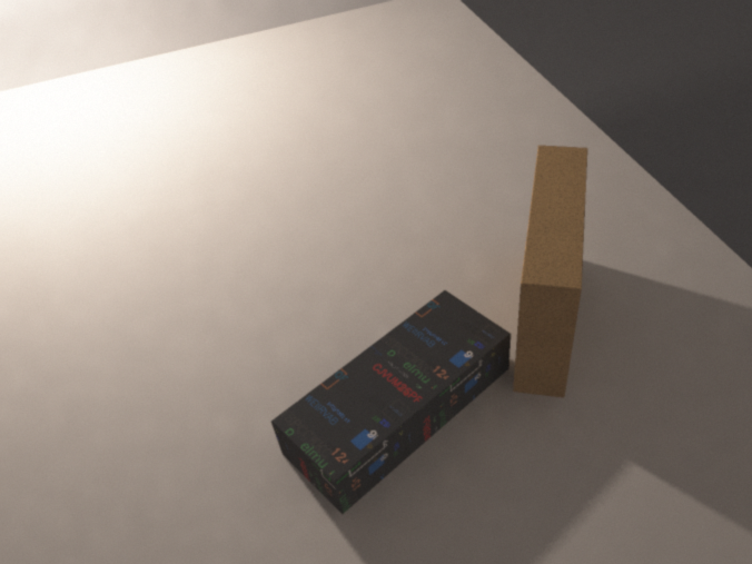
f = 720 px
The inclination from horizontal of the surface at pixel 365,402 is 0 deg.
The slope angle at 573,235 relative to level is 0 deg.
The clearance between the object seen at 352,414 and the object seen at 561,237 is 0.6cm.
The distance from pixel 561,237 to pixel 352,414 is 23.7cm.
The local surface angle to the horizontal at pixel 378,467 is 90 deg.
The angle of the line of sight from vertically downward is 46 deg.
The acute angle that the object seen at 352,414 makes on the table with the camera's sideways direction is 42 deg.
